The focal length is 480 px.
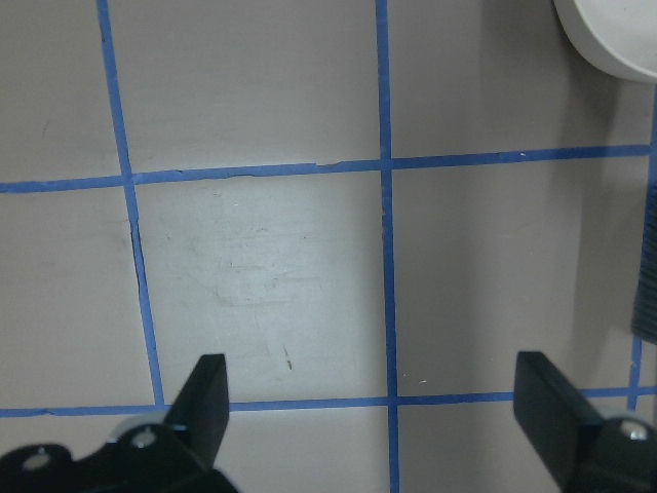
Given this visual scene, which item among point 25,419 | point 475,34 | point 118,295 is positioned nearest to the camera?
point 475,34

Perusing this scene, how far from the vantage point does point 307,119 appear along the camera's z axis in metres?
0.43

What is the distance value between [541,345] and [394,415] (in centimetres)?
16.1

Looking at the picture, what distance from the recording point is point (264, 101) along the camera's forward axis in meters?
0.43

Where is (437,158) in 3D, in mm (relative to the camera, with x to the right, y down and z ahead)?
(91, -78, 434)

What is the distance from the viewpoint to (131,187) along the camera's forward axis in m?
0.45

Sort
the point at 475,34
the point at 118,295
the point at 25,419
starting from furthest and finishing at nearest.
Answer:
the point at 25,419
the point at 118,295
the point at 475,34

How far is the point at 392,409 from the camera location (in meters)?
0.49

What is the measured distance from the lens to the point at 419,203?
44.3cm

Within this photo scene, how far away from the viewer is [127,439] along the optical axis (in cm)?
9.5

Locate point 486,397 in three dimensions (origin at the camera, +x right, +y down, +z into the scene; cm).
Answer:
(15.0, 15.4, 48.3)

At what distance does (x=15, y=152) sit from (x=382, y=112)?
0.34 metres

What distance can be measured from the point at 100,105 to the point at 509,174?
375 mm

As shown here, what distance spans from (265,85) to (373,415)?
1.105 ft

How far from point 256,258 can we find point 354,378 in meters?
0.16

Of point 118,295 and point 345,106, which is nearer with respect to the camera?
point 345,106

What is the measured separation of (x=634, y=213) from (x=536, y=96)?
0.14 m

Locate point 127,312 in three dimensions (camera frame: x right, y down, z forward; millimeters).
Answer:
(-206, 67, 473)

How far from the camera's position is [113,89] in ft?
1.40

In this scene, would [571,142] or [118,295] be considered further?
[118,295]

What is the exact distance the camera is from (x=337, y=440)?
1.631ft

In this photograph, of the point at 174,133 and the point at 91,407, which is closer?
the point at 174,133

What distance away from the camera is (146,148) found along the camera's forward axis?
43.8cm
